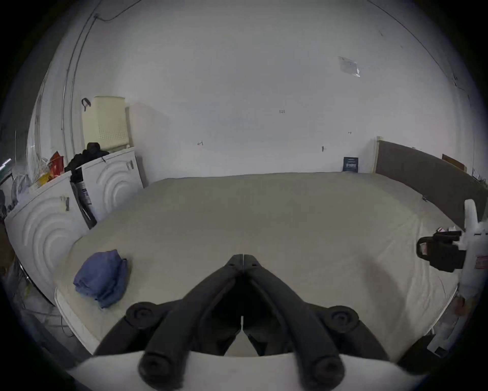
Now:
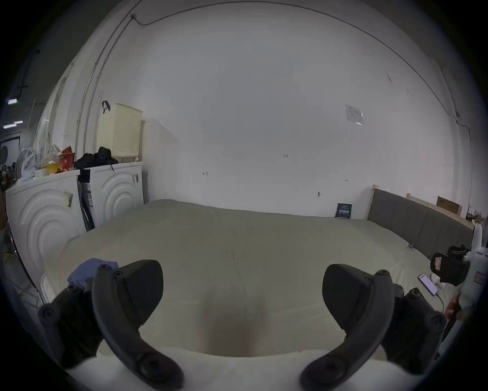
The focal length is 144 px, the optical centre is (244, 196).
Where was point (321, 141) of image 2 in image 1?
[317, 93]
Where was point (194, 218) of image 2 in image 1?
[196, 189]
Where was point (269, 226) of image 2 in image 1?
[276, 185]
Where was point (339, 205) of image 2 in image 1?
[345, 158]
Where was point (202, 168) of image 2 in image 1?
[196, 138]
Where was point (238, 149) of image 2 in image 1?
[231, 112]
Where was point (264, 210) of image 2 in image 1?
[268, 171]
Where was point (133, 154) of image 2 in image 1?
[123, 142]
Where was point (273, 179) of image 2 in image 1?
[273, 137]
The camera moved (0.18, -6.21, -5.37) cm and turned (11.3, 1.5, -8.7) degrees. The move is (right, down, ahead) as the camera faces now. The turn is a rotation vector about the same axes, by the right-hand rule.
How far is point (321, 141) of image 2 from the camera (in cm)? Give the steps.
Same point in image 1: (317, 93)
Lens distortion: too large to triangulate
Depth by eye ≈ 104.5 cm
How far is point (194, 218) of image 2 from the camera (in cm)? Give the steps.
Same point in image 1: (196, 189)
Lens distortion: small
With the camera's turn undone = (196, 189) rotated by (-11.3, -1.5, 8.7) degrees = (191, 210)
Disparity in y = 210 - 218 = -8 px, too small to triangulate
Depth by eye ≈ 88.9 cm
